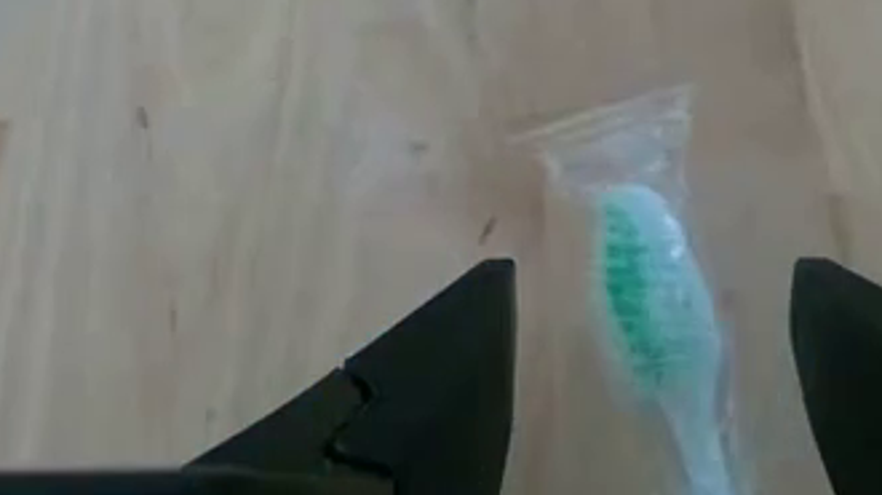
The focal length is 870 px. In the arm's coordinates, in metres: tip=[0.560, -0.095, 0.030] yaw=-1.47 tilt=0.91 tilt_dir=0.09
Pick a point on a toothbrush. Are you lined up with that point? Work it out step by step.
Toothbrush: at (656, 301)
Where the gripper would land if lowered vertically: (640, 336)
Gap right in the picture ≈ 0.002 m
Gap up in the picture ≈ 0.005 m
Picture right, in the arm's axes = (cos(yaw), sin(yaw)) = (cos(-1.47), sin(-1.47)) = (0.101, -0.995)
Picture up, in the arm's axes = (-sin(yaw), cos(yaw)) = (0.995, 0.101)
Move = gap right × picture right + gap up × picture up = 0.002 × (0.101, -0.995) + 0.005 × (0.995, 0.101) = (0.005, -0.001) m
Target = tip + move = (0.560, -0.095) + (0.005, -0.001) = (0.565, -0.096) m
Distance to move = √(0.005² + (-0.001)²) = 0.005 m
Lined up (within 0.02 m)? 0.005 < 0.02, so yes
